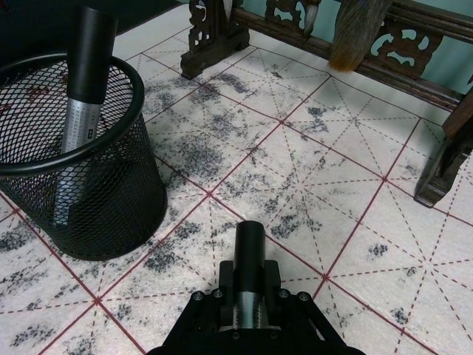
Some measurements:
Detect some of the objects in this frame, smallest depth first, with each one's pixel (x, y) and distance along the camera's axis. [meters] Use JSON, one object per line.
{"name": "black mesh pen holder", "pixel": [103, 198], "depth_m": 0.152}
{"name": "dark wooden brush stand", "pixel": [417, 29], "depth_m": 0.201}

